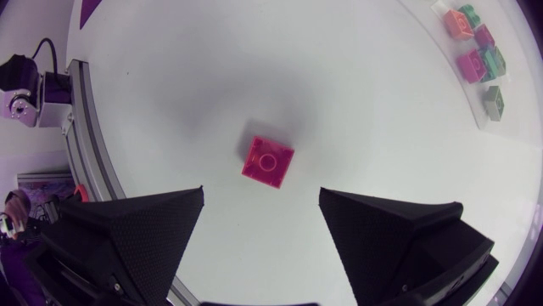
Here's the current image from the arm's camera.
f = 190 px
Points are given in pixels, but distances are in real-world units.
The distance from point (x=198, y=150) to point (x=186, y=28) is 0.14 m.
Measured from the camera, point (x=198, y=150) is 0.18 m away.
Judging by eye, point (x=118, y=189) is 0.20 m from the camera.
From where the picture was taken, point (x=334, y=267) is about 0.16 m away.
